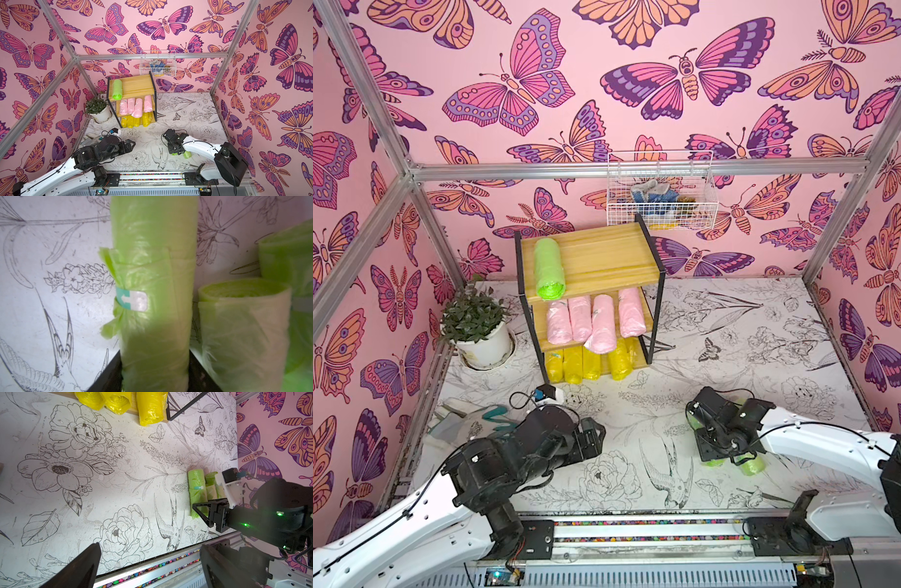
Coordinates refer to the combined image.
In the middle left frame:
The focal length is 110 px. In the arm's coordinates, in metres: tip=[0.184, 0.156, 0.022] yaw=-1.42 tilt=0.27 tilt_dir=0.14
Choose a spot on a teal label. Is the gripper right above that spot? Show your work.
Teal label: pixel (131, 302)
Where the gripper would land: (154, 340)
Offset right in the picture ≈ -0.012 m
Offset up in the picture ≈ 0.052 m
Picture right, in the arm's axes = (cos(yaw), sin(yaw)) = (cos(-1.42), sin(-1.42)) = (0.150, -0.989)
Picture up, in the arm's axes = (-sin(yaw), cos(yaw)) = (0.989, 0.150)
Move = offset right × picture right + offset up × picture up = -0.012 × (0.150, -0.989) + 0.052 × (0.989, 0.150) = (0.050, 0.020) m
Target = tip + move = (0.184, 0.156) + (0.050, 0.020) = (0.234, 0.176) m
Distance to move = √(0.050² + 0.020²) = 0.054 m
Lined up (within 0.02 m)? 0.054 ≥ 0.02, so no
